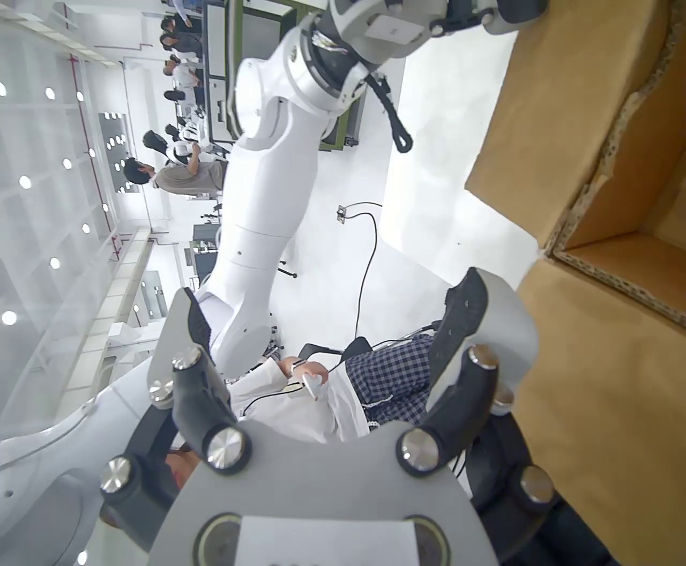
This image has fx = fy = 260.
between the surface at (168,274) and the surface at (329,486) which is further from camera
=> the surface at (168,274)
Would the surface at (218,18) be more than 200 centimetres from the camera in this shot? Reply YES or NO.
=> NO
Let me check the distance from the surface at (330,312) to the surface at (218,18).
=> around 209.8 centimetres
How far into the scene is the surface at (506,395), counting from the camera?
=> around 7.3 centimetres
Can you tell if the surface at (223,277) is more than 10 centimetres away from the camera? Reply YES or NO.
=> YES
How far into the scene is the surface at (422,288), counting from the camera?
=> around 138.0 centimetres
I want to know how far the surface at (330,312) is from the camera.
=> around 238.7 centimetres
